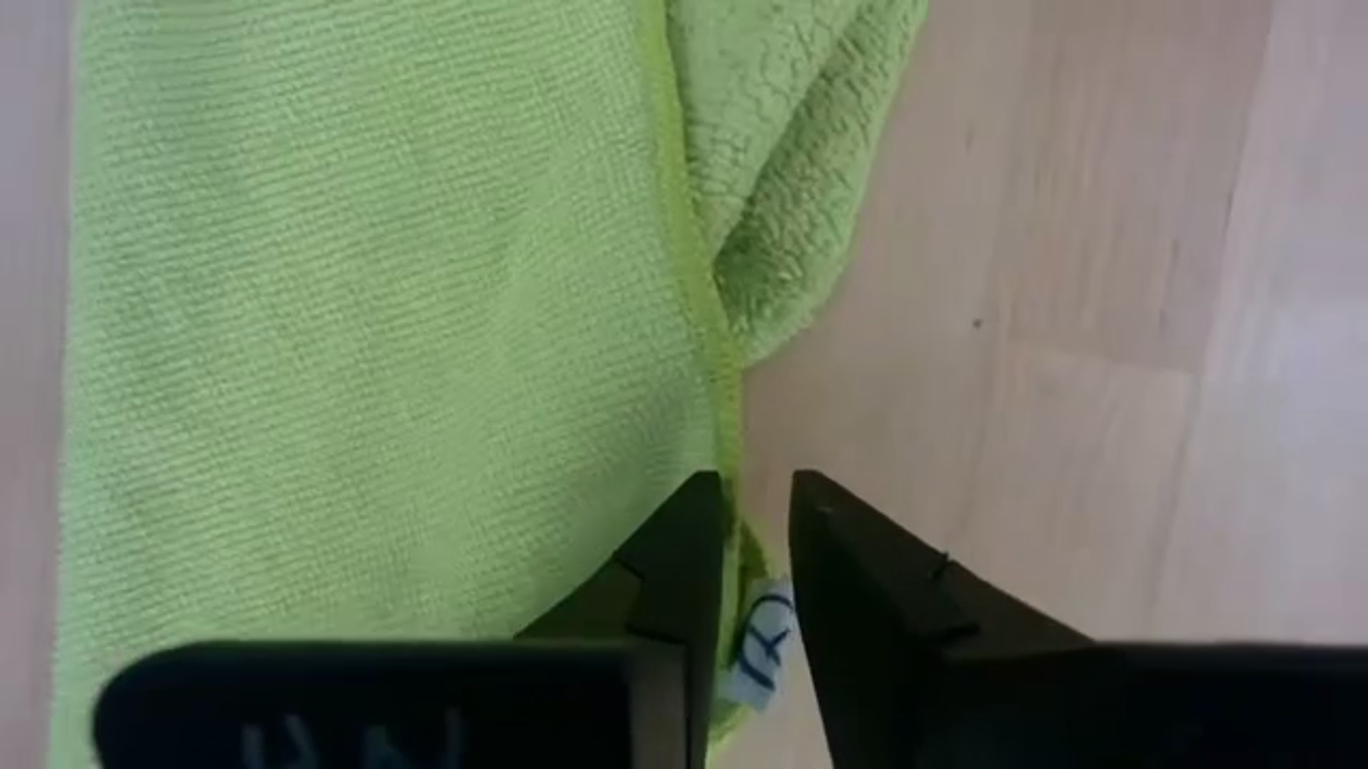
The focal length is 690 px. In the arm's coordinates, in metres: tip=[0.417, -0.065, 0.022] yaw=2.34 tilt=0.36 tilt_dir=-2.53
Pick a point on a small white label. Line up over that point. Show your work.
Small white label: at (764, 633)
Where the gripper would land: (735, 490)
Gap right in the picture ≈ 0.003 m
Gap up in the picture ≈ -0.024 m
Picture right, in the arm's axes = (cos(yaw), sin(yaw)) = (cos(2.34), sin(2.34)) = (-0.696, 0.718)
Picture up, in the arm's axes = (-sin(yaw), cos(yaw)) = (-0.718, -0.696)
Move = gap right × picture right + gap up × picture up = 0.003 × (-0.696, 0.718) + (-0.024) × (-0.718, -0.696) = (0.015, 0.019) m
Target = tip + move = (0.417, -0.065) + (0.015, 0.019) = (0.432, -0.046) m
Distance to move = √(0.015² + 0.019²) = 0.024 m
Lined up before the move (within 0.02 m)? 0.024 ≥ 0.02, so no
